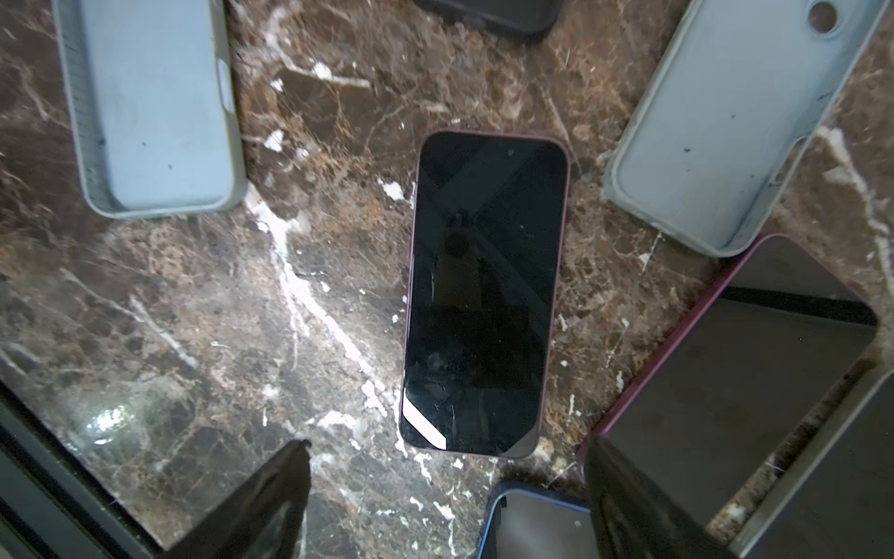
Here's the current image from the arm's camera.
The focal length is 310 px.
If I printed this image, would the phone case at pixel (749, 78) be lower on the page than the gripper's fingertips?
no
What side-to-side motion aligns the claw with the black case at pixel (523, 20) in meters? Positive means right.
0.038
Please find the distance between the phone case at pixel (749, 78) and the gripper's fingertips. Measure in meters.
0.207
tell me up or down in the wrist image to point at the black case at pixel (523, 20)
up
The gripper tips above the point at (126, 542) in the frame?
yes
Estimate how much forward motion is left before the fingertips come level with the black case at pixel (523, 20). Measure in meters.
0.121
